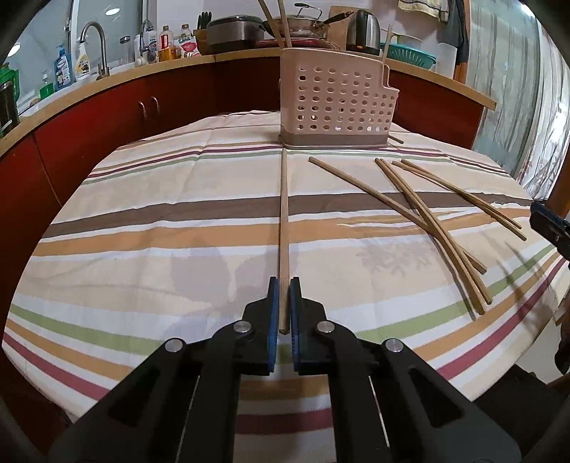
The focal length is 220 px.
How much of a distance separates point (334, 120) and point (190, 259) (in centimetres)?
25.6

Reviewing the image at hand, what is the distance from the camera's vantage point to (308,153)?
287 mm

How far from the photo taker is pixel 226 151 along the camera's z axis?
0.953ft

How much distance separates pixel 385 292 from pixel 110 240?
0.245 meters

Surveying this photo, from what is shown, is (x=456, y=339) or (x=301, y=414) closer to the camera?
(x=301, y=414)

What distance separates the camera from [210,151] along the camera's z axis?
293mm

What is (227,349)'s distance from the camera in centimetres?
6.1

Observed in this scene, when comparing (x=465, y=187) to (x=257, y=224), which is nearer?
(x=257, y=224)

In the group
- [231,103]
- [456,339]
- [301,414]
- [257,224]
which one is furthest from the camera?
[231,103]

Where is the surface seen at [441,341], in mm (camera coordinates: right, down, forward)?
(106, 75, 106)

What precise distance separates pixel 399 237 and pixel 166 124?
0.807 metres

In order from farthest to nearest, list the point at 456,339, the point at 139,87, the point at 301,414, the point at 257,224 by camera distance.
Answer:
1. the point at 139,87
2. the point at 257,224
3. the point at 456,339
4. the point at 301,414

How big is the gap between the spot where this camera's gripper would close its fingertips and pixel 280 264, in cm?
2.1

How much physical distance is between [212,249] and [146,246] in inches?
2.49

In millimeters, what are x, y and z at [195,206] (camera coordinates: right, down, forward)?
(-87, -24, 201)

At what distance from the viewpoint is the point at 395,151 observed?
319 millimetres

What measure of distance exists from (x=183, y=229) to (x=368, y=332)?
165 mm

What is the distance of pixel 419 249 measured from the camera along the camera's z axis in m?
0.166

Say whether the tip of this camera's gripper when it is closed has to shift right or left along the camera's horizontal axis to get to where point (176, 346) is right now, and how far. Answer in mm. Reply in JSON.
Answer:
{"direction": "left", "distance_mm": 36}

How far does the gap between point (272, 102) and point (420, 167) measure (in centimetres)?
70.2

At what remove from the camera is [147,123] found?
0.563m

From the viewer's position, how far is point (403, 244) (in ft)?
0.556

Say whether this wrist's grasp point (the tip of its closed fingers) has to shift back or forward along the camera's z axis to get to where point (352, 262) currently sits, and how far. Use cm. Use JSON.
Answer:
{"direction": "forward", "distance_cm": 2.6}

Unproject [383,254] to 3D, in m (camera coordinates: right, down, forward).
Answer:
(0.079, 0.019, 0.163)

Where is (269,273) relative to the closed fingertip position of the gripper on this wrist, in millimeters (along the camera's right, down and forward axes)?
(-10, -5, 19)

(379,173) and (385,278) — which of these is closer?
(385,278)

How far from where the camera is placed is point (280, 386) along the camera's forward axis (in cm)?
9.5
